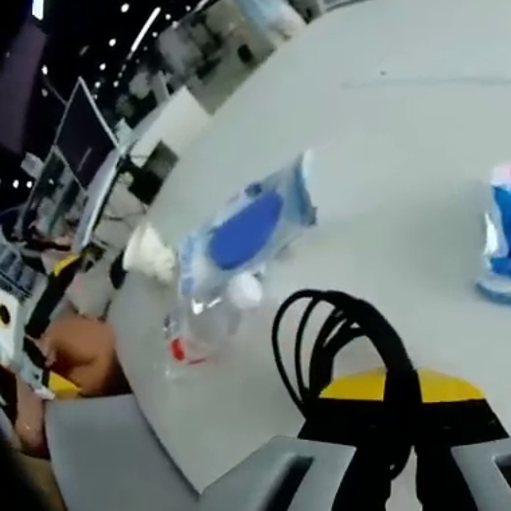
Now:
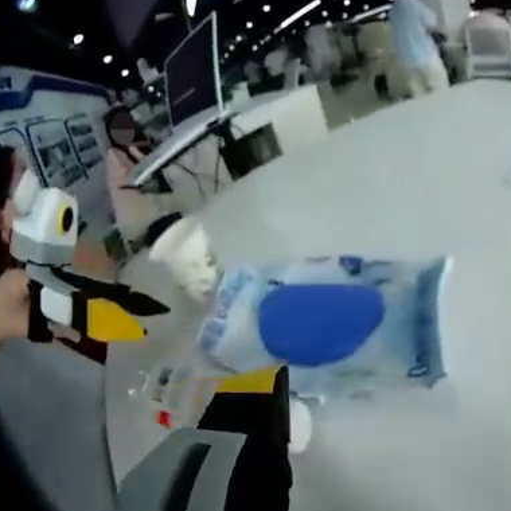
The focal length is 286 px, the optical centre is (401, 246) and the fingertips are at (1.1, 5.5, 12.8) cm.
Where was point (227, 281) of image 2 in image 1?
[183, 248]
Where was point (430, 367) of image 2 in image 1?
[310, 210]
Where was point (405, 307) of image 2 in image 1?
[291, 191]
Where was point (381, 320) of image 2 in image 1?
[280, 207]
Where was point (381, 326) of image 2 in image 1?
[281, 210]
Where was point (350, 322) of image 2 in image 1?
[264, 220]
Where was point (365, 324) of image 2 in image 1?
[272, 216]
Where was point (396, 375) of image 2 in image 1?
[296, 229]
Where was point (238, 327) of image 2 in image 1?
[201, 270]
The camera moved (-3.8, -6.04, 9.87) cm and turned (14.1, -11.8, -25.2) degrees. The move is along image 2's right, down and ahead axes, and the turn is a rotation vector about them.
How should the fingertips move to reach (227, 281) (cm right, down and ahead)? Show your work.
In image 1: (183, 248)
Lens distortion: too large to triangulate
Depth by eye ≈ 23.4 cm
Right of the camera ≈ -16.5 cm
Down from the camera ≈ 3.3 cm
From the fingertips = (right, down, depth) - fingertips = (-16.5, 3.3, 23.4) - (1.1, 5.5, 12.8) = (-17.6, -2.2, 10.6) cm
Between the fingers? no
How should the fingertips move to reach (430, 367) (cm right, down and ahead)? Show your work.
In image 1: (310, 210)
Lens distortion: too large to triangulate
Depth by eye ≈ 15.0 cm
Right of the camera ≈ 1.6 cm
Down from the camera ≈ 6.8 cm
From the fingertips = (right, down, depth) - fingertips = (1.6, 6.8, 15.0) - (1.1, 5.5, 12.8) = (0.5, 1.3, 2.2) cm
Between the fingers? no
